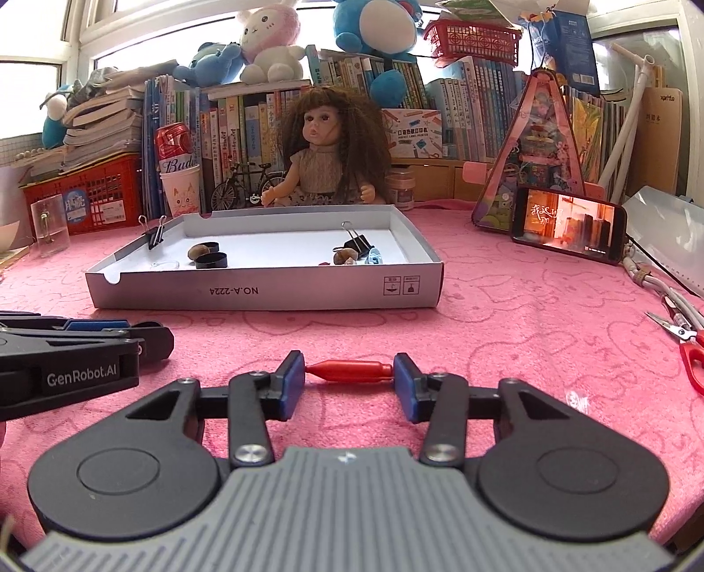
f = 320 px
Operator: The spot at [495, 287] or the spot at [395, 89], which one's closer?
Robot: The spot at [495, 287]
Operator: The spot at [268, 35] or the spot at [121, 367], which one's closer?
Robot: The spot at [121, 367]
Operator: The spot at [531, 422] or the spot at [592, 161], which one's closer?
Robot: The spot at [531, 422]
